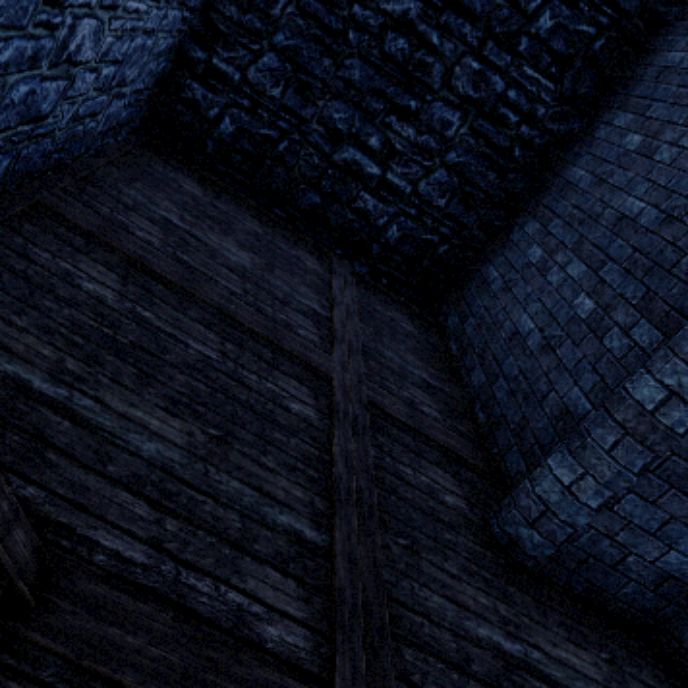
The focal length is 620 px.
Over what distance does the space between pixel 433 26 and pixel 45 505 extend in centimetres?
702

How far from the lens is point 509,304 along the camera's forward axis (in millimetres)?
7219

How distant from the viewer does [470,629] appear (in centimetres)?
373

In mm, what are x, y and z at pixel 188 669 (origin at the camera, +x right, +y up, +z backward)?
(-595, -1210, -2343)

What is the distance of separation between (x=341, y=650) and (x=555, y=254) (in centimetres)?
519

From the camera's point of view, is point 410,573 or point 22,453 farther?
point 410,573

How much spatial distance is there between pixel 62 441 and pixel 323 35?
20.1 feet

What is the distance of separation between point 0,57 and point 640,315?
16.1ft

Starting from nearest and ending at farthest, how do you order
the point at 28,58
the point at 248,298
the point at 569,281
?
the point at 28,58 < the point at 248,298 < the point at 569,281

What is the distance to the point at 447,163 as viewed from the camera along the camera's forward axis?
7.95 metres

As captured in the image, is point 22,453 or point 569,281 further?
point 569,281

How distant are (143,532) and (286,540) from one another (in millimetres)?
828

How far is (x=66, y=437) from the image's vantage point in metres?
2.84

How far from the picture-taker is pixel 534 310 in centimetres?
669

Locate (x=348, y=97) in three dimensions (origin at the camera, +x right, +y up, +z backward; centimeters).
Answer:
(3, 308, -756)

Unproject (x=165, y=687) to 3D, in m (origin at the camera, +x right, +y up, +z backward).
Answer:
(-0.65, -1.22, -2.24)

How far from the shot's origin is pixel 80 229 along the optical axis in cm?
444

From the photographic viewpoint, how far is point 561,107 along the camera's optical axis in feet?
26.1

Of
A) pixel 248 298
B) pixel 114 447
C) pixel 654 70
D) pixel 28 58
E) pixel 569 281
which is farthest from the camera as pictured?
pixel 654 70

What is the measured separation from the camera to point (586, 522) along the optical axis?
4.54 metres

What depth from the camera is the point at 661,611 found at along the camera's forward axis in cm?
494

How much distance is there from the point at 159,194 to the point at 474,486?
3.99 metres

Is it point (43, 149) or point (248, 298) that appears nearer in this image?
point (43, 149)
